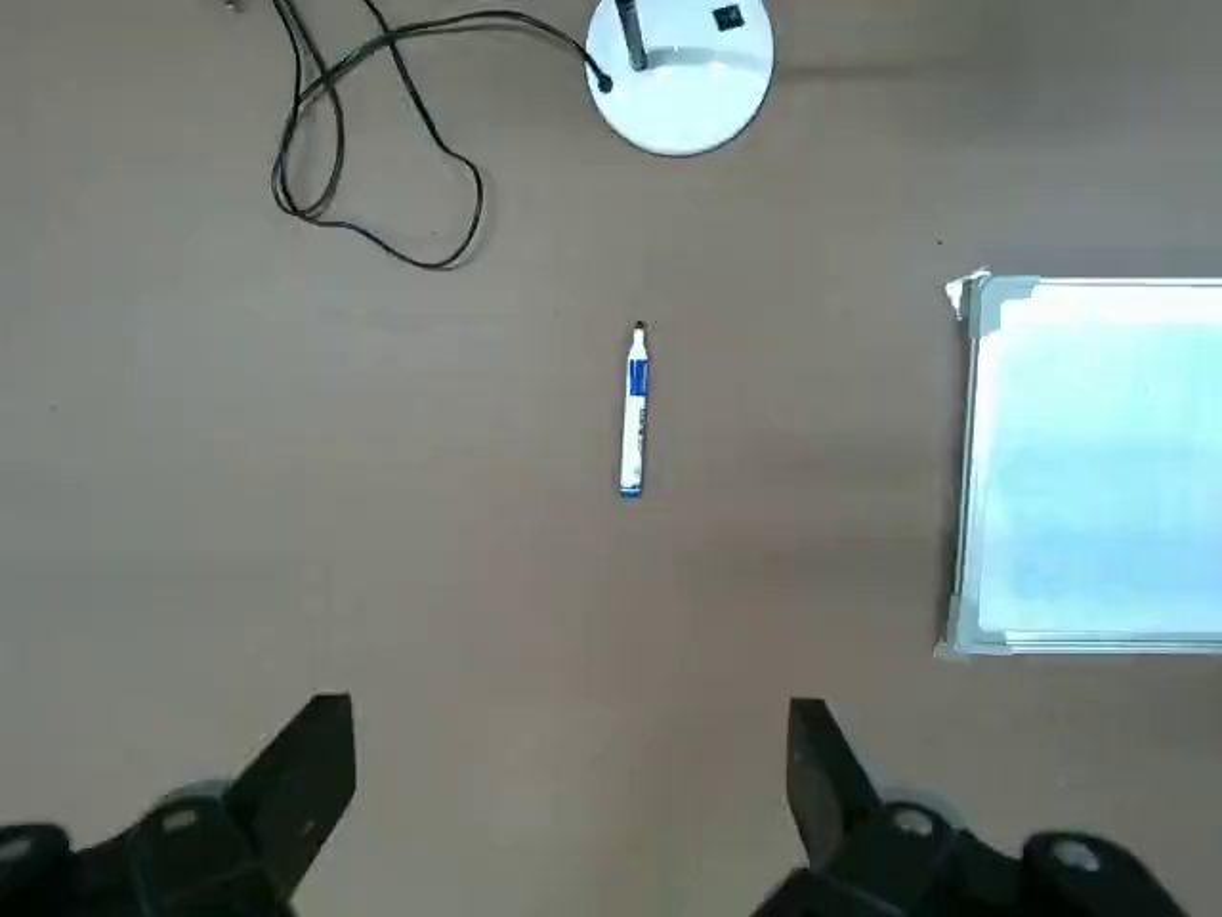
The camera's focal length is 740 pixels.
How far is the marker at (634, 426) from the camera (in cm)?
58.2
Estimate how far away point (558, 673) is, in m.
0.61
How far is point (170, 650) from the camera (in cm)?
62.2
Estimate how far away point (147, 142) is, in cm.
57.1
